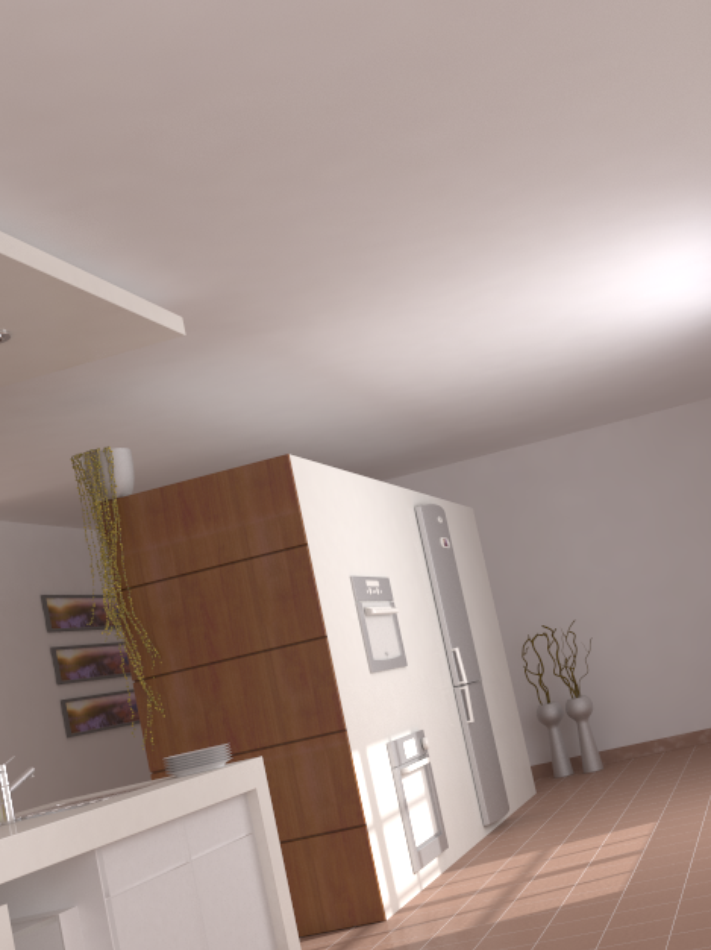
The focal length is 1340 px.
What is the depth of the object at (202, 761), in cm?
465.2
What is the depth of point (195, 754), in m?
4.64
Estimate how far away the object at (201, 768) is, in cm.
465.0
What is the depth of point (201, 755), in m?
4.64
